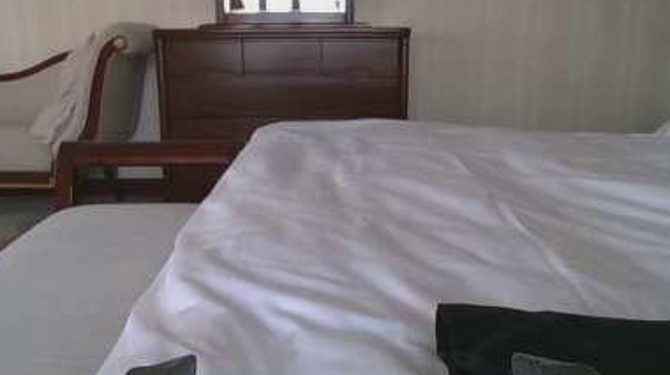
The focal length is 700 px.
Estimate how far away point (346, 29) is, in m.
3.157
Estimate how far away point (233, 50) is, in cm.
317.0
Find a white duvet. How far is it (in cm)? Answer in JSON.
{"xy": [302, 284], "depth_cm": 66.0}
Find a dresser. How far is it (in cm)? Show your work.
Position in the image: (231, 81)
Edge pixels: (159, 82), (408, 82)
Span in pixels = 408 - 159 = 249 px
True span ≈ 114.2 cm
Depth = focal length · true span / span in pixels = 700 · 114.2 / 249 = 321.0 cm
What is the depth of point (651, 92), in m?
3.699
